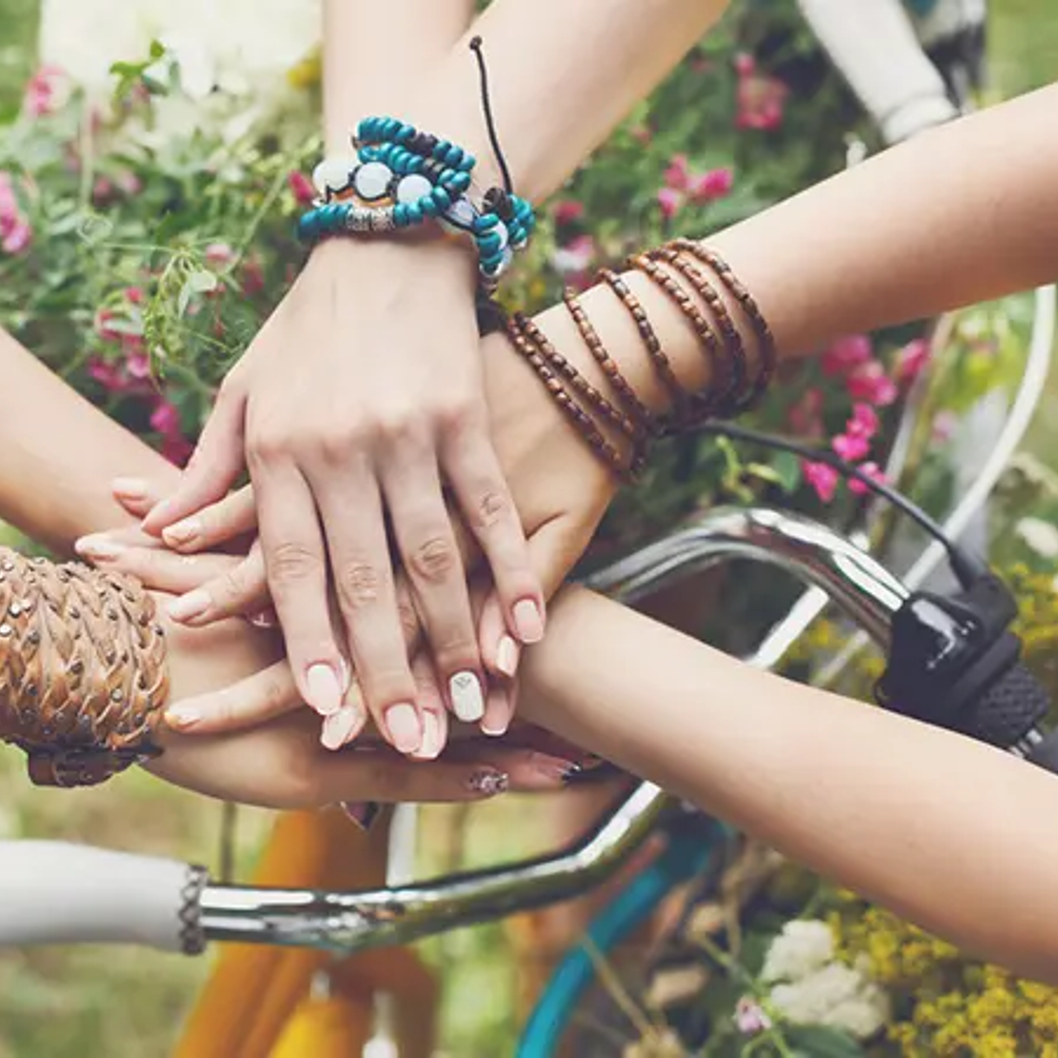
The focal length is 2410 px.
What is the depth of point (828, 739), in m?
0.758
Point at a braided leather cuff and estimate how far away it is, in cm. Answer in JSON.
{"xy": [43, 664], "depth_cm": 76.4}
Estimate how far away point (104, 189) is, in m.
0.928
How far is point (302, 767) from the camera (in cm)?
80.8
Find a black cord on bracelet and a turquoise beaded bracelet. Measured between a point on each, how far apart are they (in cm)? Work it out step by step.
Black cord on bracelet: at (487, 111), depth ≈ 82.1 cm
Turquoise beaded bracelet: at (414, 193), depth ≈ 81.8 cm
Offset in the image plane ≈ 3.8 cm
Depth offset = 82.1 - 81.8 = 0.3 cm
Distance = √(offset in the image plane² + depth offset²) = √(3.8² + 0.3²) = 3.8 cm
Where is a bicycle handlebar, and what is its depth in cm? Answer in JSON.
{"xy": [186, 915], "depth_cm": 85.9}
